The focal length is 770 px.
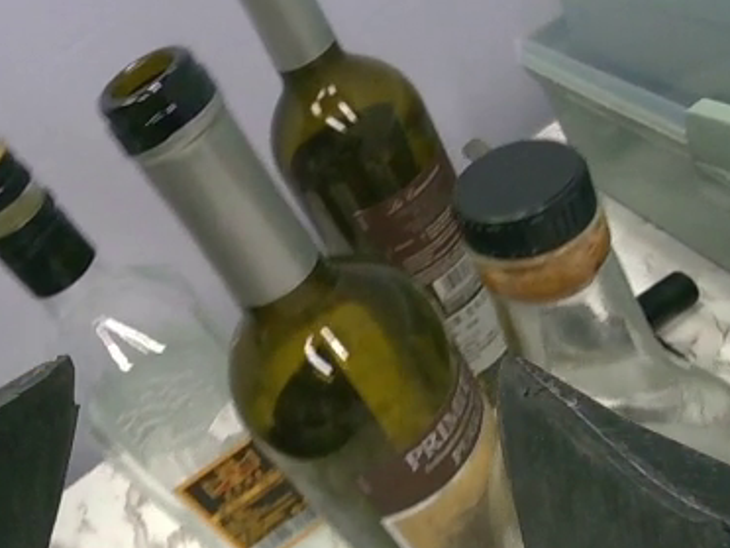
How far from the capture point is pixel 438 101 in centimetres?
59.7

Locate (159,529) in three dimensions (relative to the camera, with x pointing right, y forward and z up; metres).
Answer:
(-0.130, 0.476, -0.161)

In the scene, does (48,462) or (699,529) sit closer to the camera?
(699,529)

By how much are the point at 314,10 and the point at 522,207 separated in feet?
0.634

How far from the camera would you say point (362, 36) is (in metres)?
0.544

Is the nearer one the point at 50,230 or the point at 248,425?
the point at 248,425

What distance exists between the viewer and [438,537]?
0.827ft

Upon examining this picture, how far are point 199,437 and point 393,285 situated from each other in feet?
0.381

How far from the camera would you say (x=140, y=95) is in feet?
0.576

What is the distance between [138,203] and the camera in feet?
1.683

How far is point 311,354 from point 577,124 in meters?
0.316

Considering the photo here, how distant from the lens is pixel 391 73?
0.336 metres

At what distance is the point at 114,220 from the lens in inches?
20.06

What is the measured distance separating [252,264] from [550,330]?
81mm

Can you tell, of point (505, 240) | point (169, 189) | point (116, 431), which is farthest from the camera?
point (116, 431)

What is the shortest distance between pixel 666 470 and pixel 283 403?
14.5 centimetres

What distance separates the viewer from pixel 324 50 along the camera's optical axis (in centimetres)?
31.7

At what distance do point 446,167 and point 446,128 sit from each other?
0.264 m

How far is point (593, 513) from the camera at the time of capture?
10.0 cm

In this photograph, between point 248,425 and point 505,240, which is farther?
point 248,425

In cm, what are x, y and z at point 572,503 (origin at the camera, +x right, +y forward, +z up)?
(2.9, 10.8, -3.2)

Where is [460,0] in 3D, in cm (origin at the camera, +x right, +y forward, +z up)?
(6.9, 57.2, 20.1)

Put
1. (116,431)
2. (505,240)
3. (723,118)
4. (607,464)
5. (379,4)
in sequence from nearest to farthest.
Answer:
(607,464) → (505,240) → (116,431) → (723,118) → (379,4)
